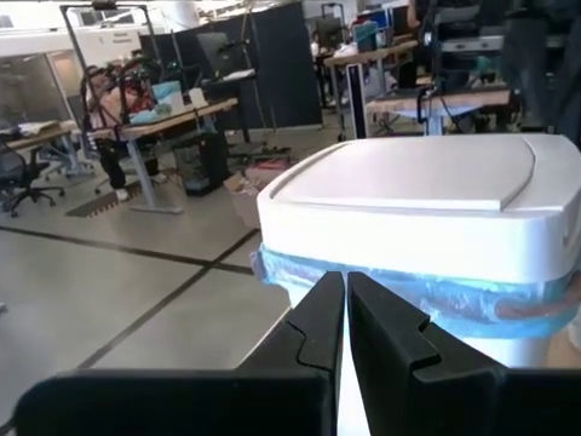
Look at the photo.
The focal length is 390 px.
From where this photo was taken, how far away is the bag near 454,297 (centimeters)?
The bag near 454,297 sits about 21.3 cm away.

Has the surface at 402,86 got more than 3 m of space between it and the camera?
No.

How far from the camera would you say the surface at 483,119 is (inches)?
The surface at 483,119 sits about 76.7 in away.

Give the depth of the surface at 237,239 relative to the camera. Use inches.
Approximately 114.1 in.

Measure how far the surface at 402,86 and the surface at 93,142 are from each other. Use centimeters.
Roughly 300.8 cm.

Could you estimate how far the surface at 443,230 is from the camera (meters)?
It's about 0.212 m away.

